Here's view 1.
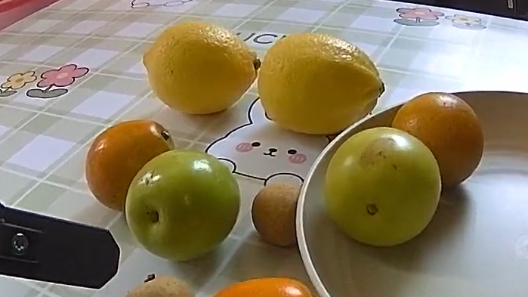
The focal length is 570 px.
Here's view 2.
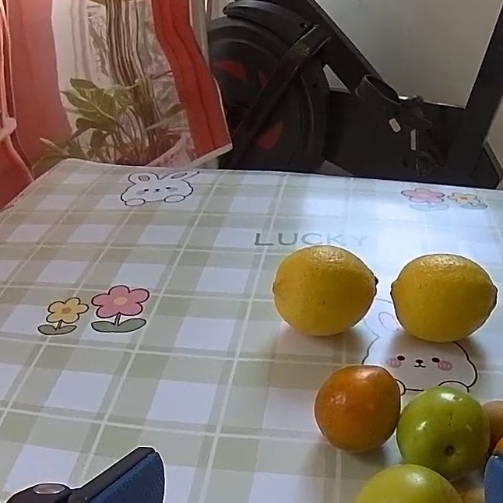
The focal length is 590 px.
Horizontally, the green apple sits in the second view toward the right.
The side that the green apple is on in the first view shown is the left.
